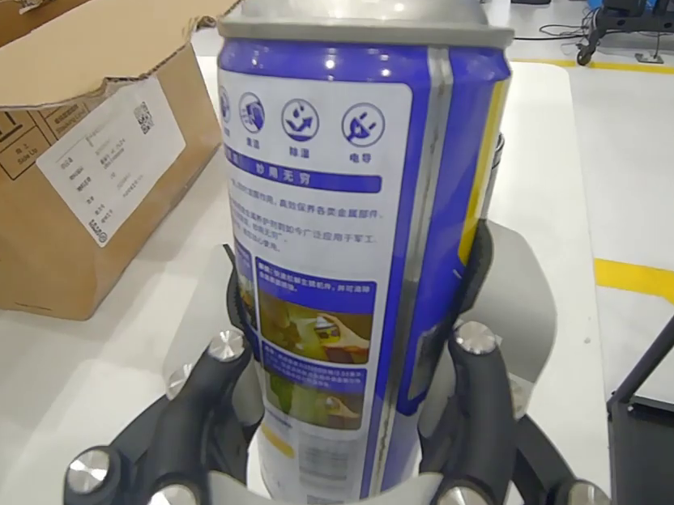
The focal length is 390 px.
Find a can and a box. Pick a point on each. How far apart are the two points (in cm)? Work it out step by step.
Can: at (365, 82), depth ≈ 6.3 cm
Box: at (15, 183), depth ≈ 20.8 cm
Gap in the image plane ≈ 18.0 cm
Depth gap = 20.8 − 6.3 = 14.5 cm
Distance = √(gap in the image plane² + depth gap²) = √(18.0² + 14.5²) = 23.1 cm
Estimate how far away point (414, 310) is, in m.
0.09
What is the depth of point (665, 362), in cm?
81.6
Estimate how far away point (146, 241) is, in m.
0.32
